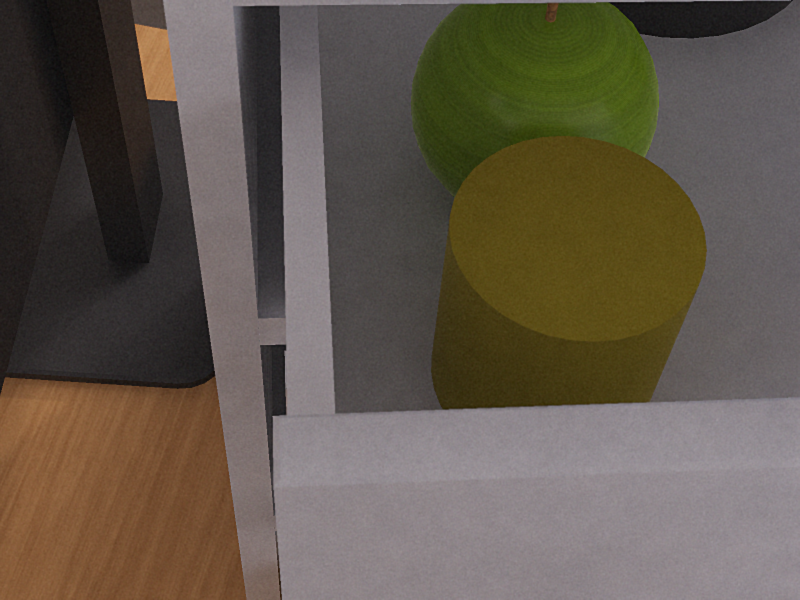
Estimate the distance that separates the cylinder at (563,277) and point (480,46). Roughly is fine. 71 millimeters
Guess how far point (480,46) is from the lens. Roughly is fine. 304 millimeters
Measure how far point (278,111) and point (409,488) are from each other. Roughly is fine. 200 millimeters
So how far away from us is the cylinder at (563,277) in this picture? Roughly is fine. 264 millimeters
